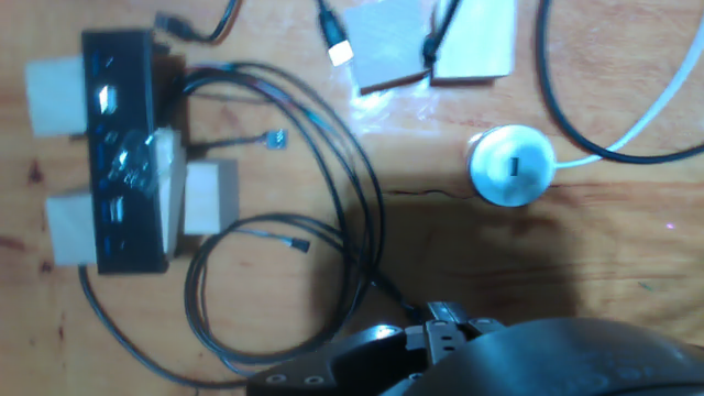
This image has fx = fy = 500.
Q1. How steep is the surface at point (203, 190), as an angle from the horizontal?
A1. about 1 degree

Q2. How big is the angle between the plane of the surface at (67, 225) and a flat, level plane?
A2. about 3 degrees

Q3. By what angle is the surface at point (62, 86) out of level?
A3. about 2 degrees

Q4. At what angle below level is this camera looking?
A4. about 80 degrees

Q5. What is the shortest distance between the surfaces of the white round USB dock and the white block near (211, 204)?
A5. about 0.172 metres

